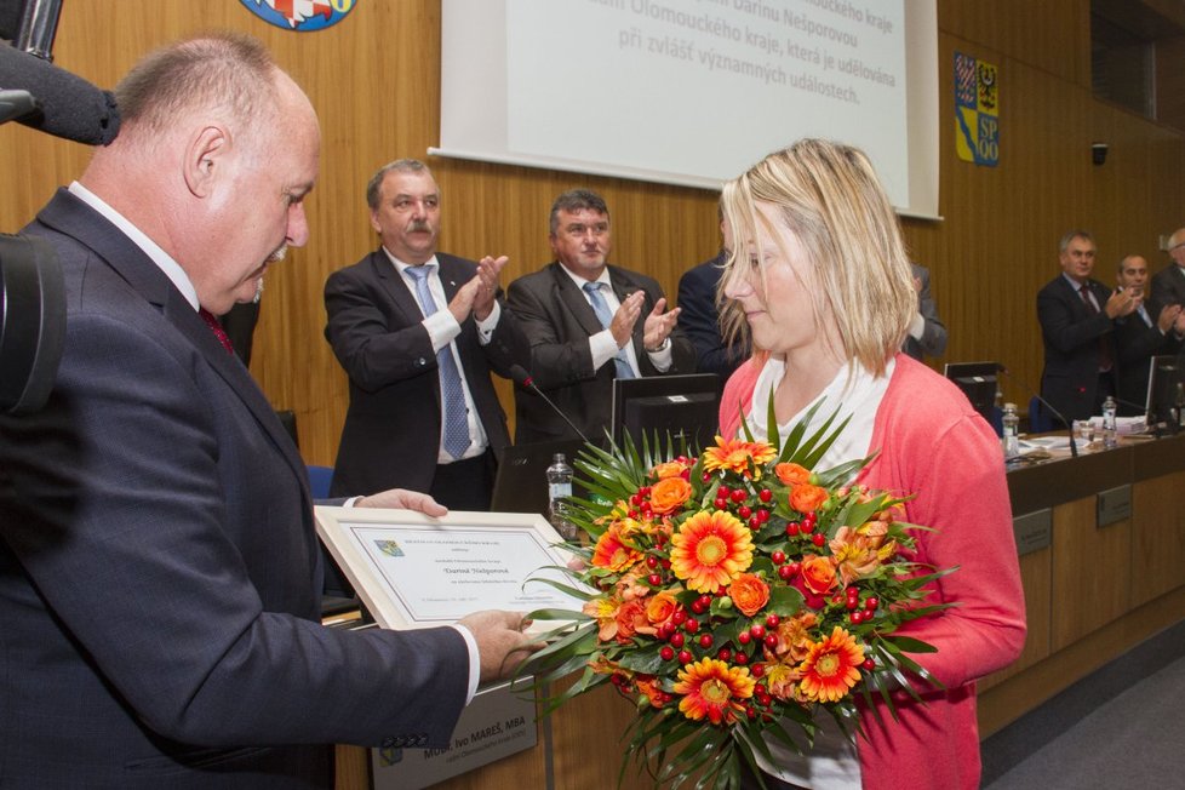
To grasp the plastic water bottle at column 560, row 497, the gripper must open about 0.2 feet.
The estimated length of the plastic water bottle at column 560, row 497 is 0.8 feet.
